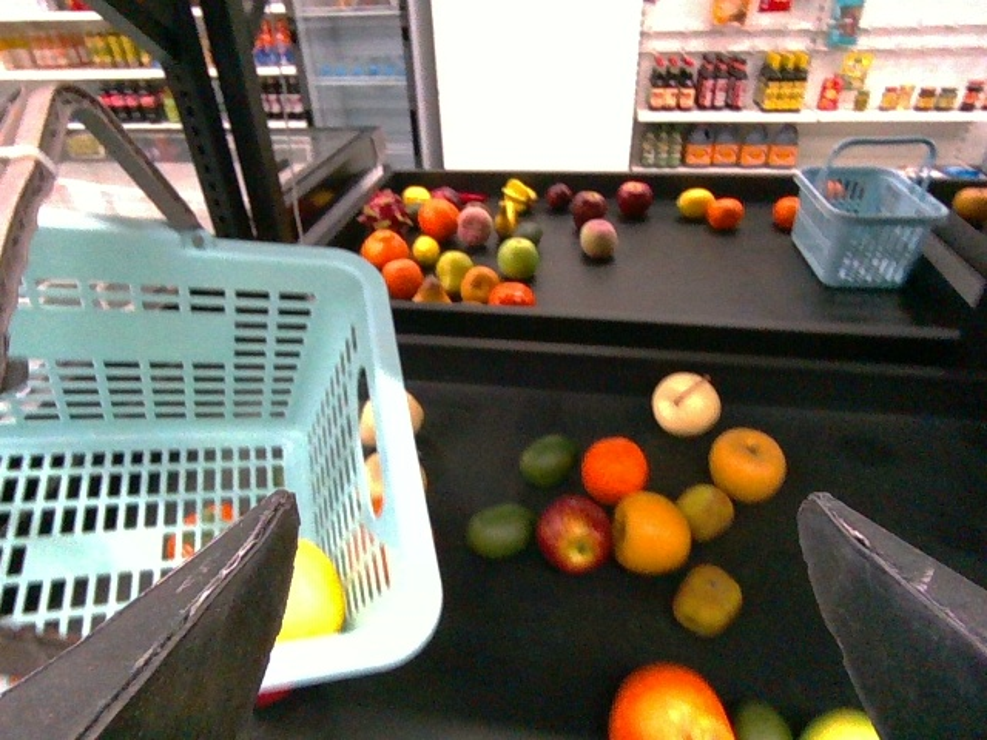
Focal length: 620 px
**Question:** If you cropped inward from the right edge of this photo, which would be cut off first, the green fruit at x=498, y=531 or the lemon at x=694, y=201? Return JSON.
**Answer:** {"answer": "the lemon"}

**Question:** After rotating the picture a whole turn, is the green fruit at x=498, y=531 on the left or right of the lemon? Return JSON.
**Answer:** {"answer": "left"}

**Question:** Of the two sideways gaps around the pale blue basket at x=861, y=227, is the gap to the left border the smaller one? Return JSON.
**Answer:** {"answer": "no"}

